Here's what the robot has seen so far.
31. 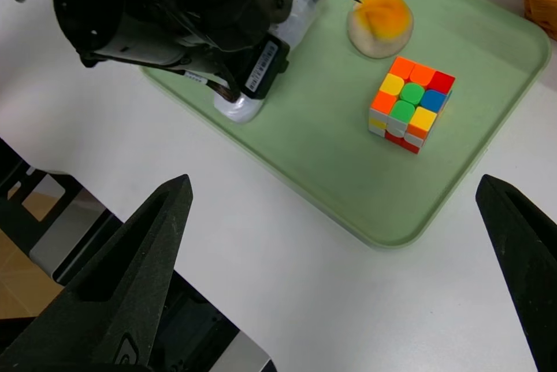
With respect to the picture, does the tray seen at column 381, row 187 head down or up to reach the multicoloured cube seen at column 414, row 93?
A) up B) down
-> A) up
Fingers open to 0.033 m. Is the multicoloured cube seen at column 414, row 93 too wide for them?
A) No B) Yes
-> B) Yes
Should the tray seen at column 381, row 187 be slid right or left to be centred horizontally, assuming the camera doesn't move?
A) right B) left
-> B) left
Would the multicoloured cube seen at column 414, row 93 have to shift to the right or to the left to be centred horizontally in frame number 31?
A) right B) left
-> B) left
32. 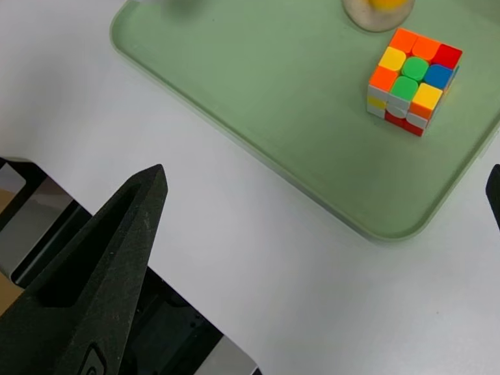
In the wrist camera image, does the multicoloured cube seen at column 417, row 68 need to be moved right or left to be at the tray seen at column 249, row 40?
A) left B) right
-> A) left
